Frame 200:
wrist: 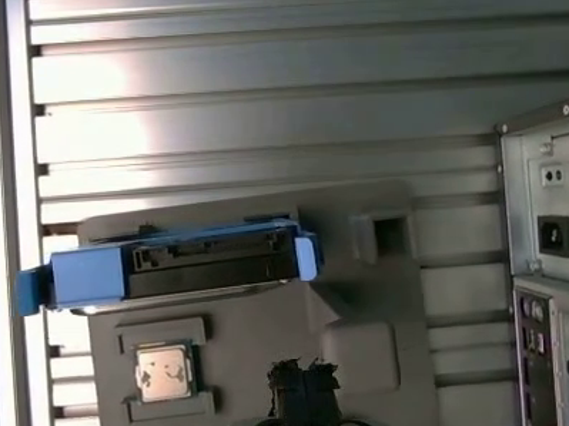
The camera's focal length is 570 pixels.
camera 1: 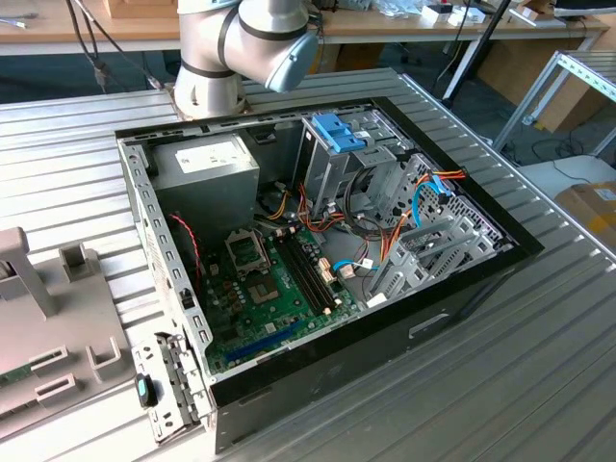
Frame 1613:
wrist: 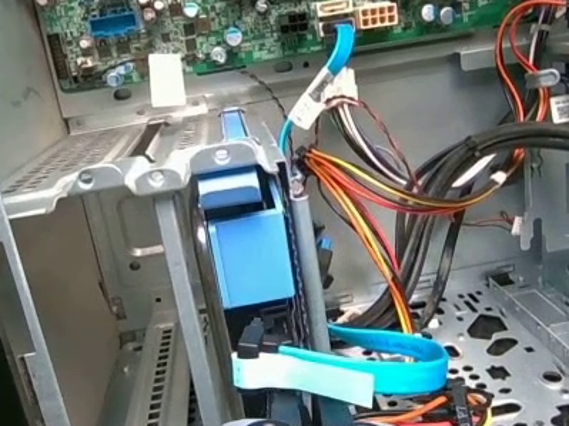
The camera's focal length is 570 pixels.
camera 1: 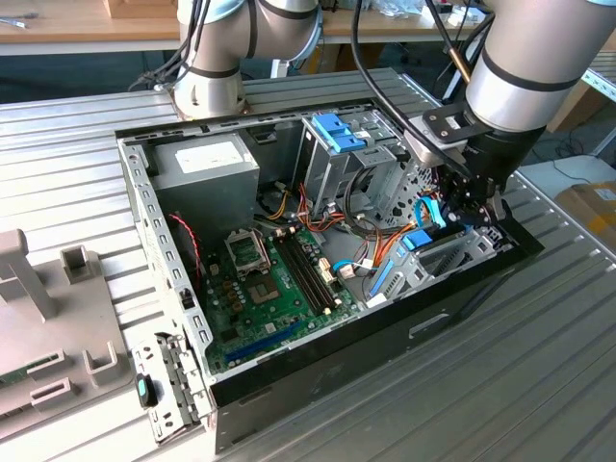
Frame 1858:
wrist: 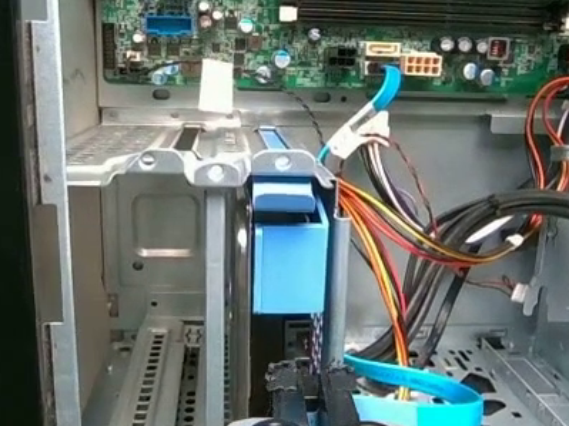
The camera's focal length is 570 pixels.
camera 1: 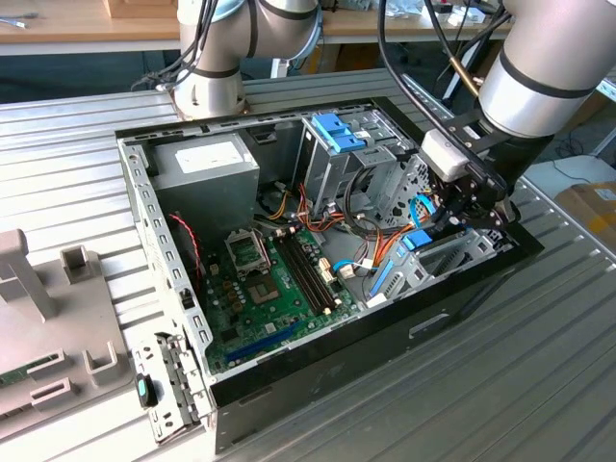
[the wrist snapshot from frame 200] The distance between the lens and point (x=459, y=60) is 37.9 cm.
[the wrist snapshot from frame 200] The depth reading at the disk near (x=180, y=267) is 21.7 cm.
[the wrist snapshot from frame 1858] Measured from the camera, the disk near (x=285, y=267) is 16.3 cm away.
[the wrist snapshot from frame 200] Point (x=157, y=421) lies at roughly 35.3 cm from the camera.
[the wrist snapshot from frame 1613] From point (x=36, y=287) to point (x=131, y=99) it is 11.5 cm.
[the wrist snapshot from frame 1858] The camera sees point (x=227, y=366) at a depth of 17.8 cm.
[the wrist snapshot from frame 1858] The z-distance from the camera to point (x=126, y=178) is 30.7 cm.
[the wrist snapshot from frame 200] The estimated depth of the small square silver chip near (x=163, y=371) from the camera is 34.9 cm.
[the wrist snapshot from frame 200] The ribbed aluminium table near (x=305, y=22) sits 37.1 cm from the camera.
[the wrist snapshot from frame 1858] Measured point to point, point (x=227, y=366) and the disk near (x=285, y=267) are 4.0 cm apart.
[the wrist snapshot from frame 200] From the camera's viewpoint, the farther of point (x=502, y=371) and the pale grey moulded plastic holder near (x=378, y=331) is point (x=502, y=371).
